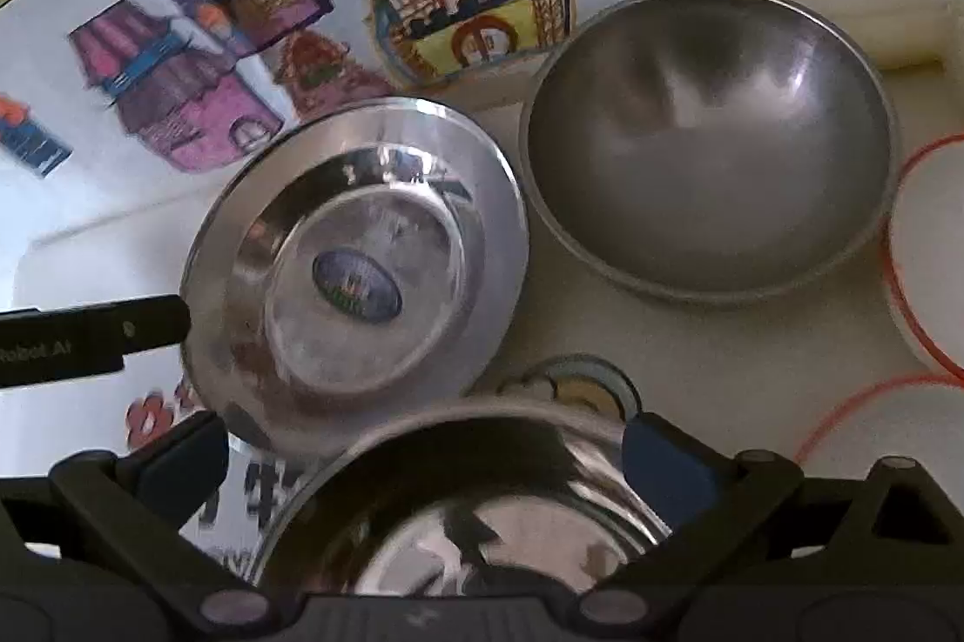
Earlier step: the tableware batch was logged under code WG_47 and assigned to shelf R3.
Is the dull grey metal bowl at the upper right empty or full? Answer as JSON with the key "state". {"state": "empty"}
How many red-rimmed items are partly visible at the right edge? Two
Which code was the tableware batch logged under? The tableware batch was logged under code WG_47.
Need the farther of the deep matt steel bowl at [710, 148] and the oval blue label at [357, 270] from the camera. Reply in plain English. The oval blue label is farther.
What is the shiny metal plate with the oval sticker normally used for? Serving or holding food
How wide do my fingers need to spread to hold the oval blue label at [357, 270]? I need it in m. Reply in plain English. Looks like 0.026 m.
